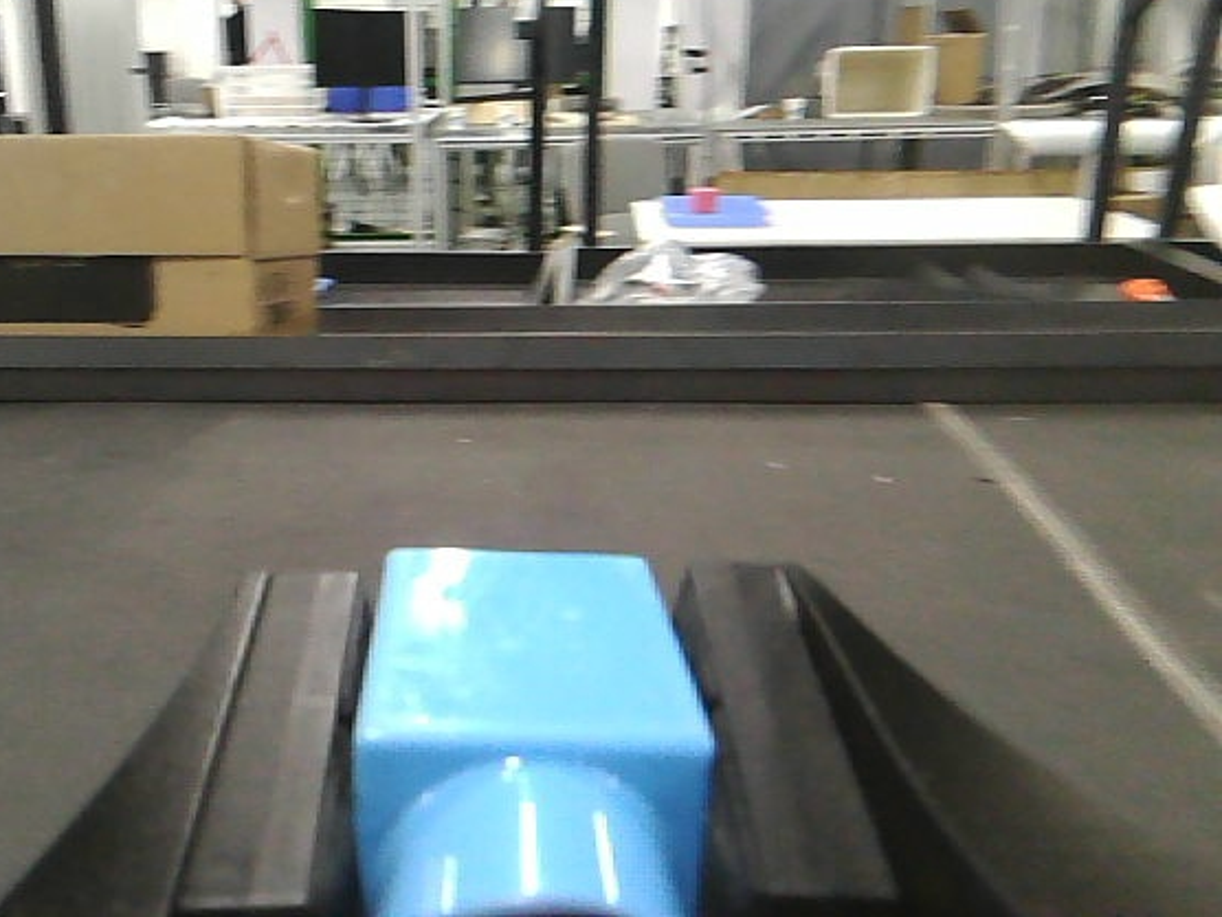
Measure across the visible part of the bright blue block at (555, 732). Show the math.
True size ≈ 2.7 cm
Opposite edges: (354, 732), (713, 732)
Size in pixels = 713 − 354 = 359 px
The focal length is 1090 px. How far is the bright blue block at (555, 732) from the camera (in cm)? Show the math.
Distance from the camera = focal length × true size ÷ size in pixels = 1090 × 2.7 ÷ 359 = 8.2 cm
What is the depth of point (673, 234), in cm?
218.1
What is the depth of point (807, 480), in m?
0.950
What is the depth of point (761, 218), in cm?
227.9
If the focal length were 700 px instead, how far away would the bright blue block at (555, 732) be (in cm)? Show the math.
Distance from the camera = focal length × true size ÷ size in pixels = 700 × 2.7 ÷ 359 = 5.3 cm
